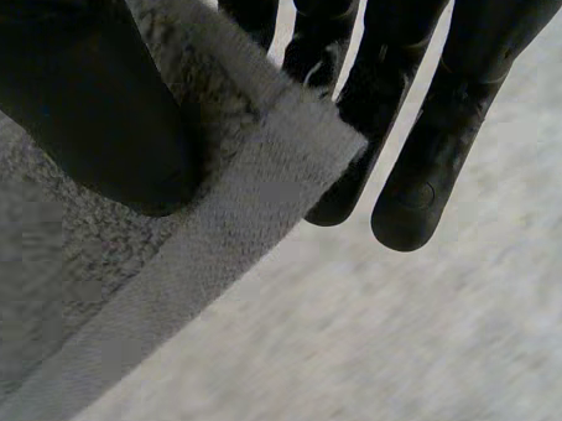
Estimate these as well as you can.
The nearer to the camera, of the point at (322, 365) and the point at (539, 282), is the point at (322, 365).
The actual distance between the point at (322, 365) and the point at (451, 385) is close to 6.2 inches.
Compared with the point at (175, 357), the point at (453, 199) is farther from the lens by 4.8 inches.
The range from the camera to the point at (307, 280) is 22.1 inches.
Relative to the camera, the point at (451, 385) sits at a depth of 22.4 inches.
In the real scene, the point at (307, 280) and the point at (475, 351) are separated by 8.8 inches, point to point.
